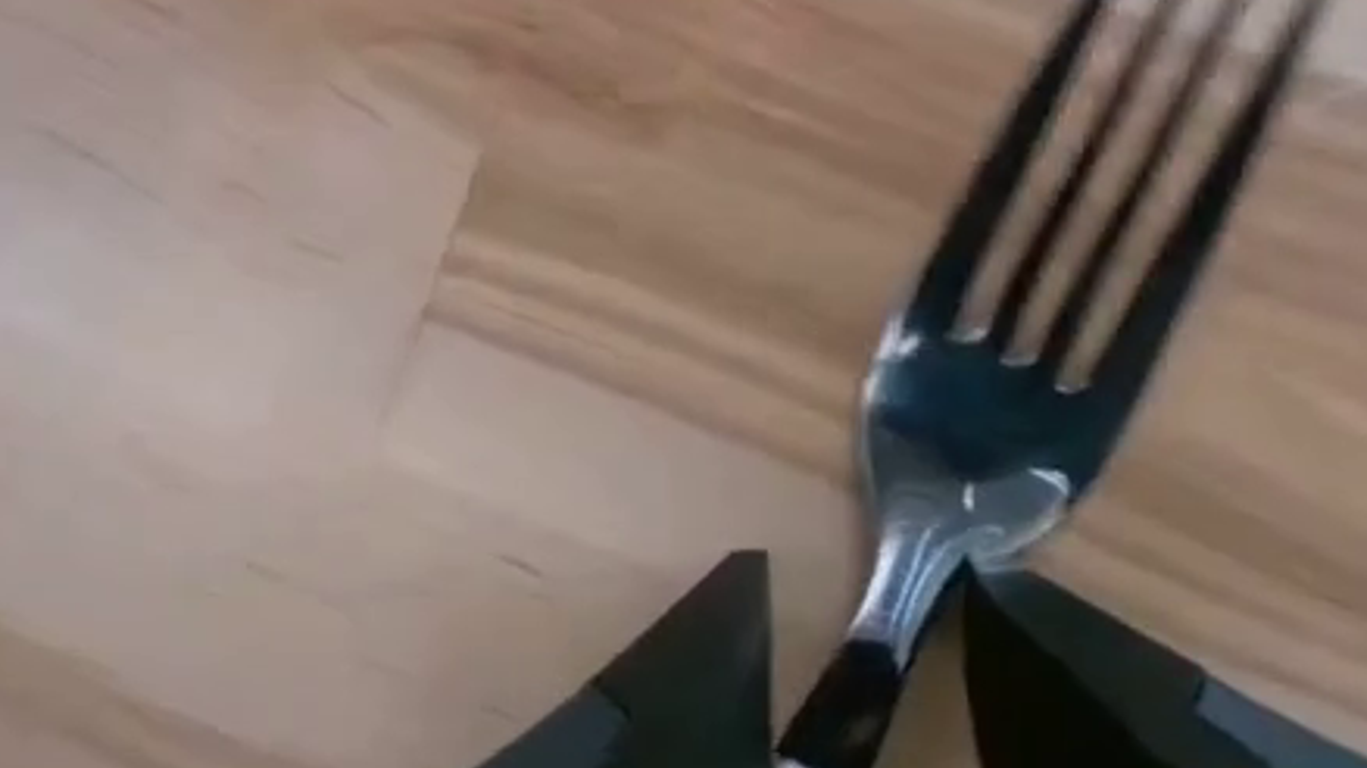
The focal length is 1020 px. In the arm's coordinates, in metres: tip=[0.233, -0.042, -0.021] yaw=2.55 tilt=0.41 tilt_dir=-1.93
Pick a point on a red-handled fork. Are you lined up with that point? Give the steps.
Red-handled fork: pixel (972, 388)
Where the gripper would land: (882, 590)
Gap right in the image ≈ 0.010 m
Gap up in the image ≈ 0.021 m
Image right, in the arm's axes = (cos(yaw), sin(yaw)) = (cos(2.55), sin(2.55)) = (-0.830, 0.558)
Image up, in the arm's axes = (-sin(yaw), cos(yaw)) = (-0.558, -0.830)
Move = gap right × image right + gap up × image up = 0.010 × (-0.830, 0.558) + 0.021 × (-0.558, -0.830) = (-0.020, -0.012) m
Goal = tip + move = (0.233, -0.042) + (-0.020, -0.012) = (0.213, -0.054) m
Distance to move = √((-0.020)² + (-0.012)²) = 0.023 m
Lined up (within 0.02 m)? 0.023 ≥ 0.02, so no
